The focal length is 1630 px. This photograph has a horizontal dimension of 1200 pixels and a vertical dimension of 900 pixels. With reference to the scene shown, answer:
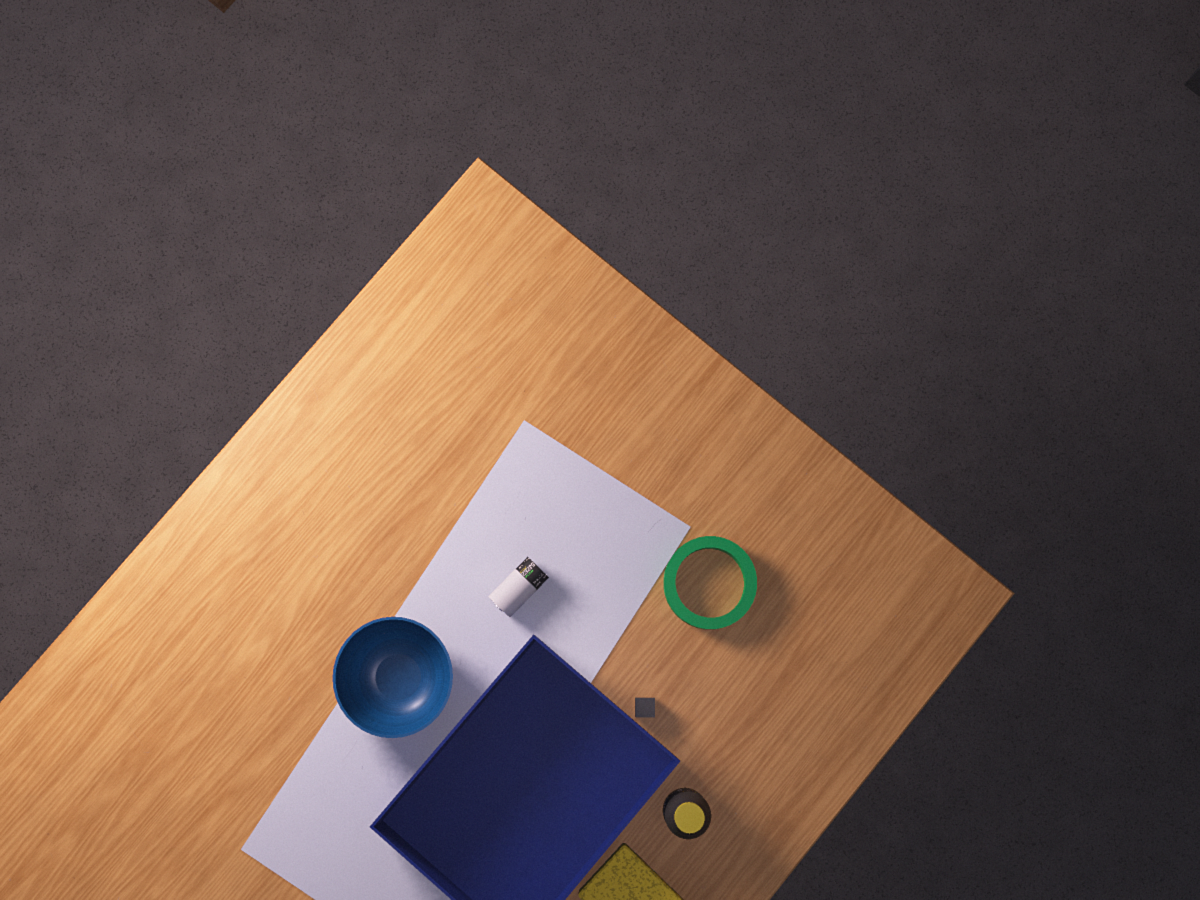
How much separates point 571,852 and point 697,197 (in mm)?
1400

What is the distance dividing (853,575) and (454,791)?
1.616ft

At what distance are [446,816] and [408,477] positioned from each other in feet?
1.213

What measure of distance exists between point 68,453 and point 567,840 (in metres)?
1.399

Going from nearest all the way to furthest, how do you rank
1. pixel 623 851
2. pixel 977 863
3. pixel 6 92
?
pixel 623 851, pixel 977 863, pixel 6 92

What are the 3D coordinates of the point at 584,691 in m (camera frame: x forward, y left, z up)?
(1.766, 0.017, -0.262)

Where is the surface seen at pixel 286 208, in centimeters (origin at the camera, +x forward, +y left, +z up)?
(282.1, 54.3, 41.8)

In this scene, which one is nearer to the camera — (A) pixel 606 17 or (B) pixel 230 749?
(B) pixel 230 749

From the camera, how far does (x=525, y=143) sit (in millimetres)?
2837

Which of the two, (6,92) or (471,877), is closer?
(471,877)

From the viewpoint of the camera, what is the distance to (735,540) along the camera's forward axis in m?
1.793

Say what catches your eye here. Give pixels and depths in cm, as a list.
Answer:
- block (644, 707): 174.7 cm
- bowl (392, 677): 176.7 cm

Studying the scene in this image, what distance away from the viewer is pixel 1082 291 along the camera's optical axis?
280.0 centimetres

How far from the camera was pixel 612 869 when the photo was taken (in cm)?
171.3

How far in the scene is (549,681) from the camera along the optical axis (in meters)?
1.768

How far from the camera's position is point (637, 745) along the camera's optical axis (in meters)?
1.758

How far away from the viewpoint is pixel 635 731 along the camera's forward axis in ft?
5.775

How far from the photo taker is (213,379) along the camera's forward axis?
2.780m
